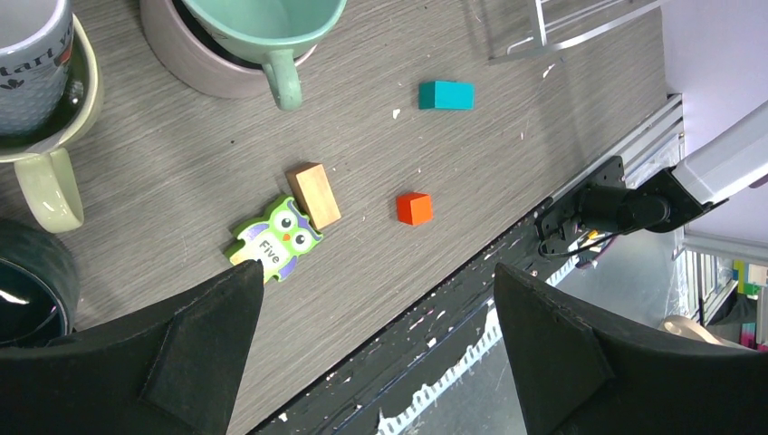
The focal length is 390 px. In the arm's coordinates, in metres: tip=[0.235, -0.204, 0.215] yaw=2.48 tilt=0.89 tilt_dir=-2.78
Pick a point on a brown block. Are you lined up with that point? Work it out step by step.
Brown block: at (308, 180)
Where the gripper would land if lowered vertically: (248, 211)
Gap right in the image ~ 0.043 m
Gap up in the image ~ 0.025 m
Image right, in the arm's axes = (cos(yaw), sin(yaw)) = (cos(2.48), sin(2.48)) = (-0.789, 0.614)
Image up, in the arm's axes = (-sin(yaw), cos(yaw)) = (-0.614, -0.789)
Move = gap right * image right + gap up * image up = 0.043 * (-0.789, 0.614) + 0.025 * (-0.614, -0.789) = (-0.049, 0.007) m
Target = tip + move = (0.235, -0.204) + (-0.049, 0.007) = (0.186, -0.197) m
Distance to move = sqrt((-0.049)**2 + 0.007**2) = 0.049 m
Lined up (within 0.02 m)? 0.049 >= 0.02, so no
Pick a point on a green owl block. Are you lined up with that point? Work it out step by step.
Green owl block: at (278, 236)
Where the gripper would land if lowered vertically: (248, 211)
Gap right in the image ~ 0.019 m
Gap up in the image ~ -0.019 m
Image right, in the arm's axes = (cos(yaw), sin(yaw)) = (cos(2.48), sin(2.48)) = (-0.789, 0.614)
Image up, in the arm's axes = (-sin(yaw), cos(yaw)) = (-0.614, -0.789)
Move = gap right * image right + gap up * image up = 0.019 * (-0.789, 0.614) + (-0.019) * (-0.614, -0.789) = (-0.003, 0.027) m
Target = tip + move = (0.235, -0.204) + (-0.003, 0.027) = (0.232, -0.177) m
Distance to move = sqrt((-0.003)**2 + 0.027**2) = 0.027 m
Lined up (within 0.02 m)? 0.027 >= 0.02, so no
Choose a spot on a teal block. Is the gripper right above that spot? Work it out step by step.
Teal block: at (444, 95)
Where the gripper would land if lowered vertically: (248, 211)
Gap right in the image ~ 0.179 m
Gap up in the image ~ 0.100 m
Image right, in the arm's axes = (cos(yaw), sin(yaw)) = (cos(2.48), sin(2.48)) = (-0.789, 0.614)
Image up, in the arm's axes = (-sin(yaw), cos(yaw)) = (-0.614, -0.789)
Move = gap right * image right + gap up * image up = 0.179 * (-0.789, 0.614) + 0.100 * (-0.614, -0.789) = (-0.203, 0.031) m
Target = tip + move = (0.235, -0.204) + (-0.203, 0.031) = (0.032, -0.173) m
Distance to move = sqrt((-0.203)**2 + 0.031**2) = 0.205 m
Lined up (within 0.02 m)? 0.205 >= 0.02, so no
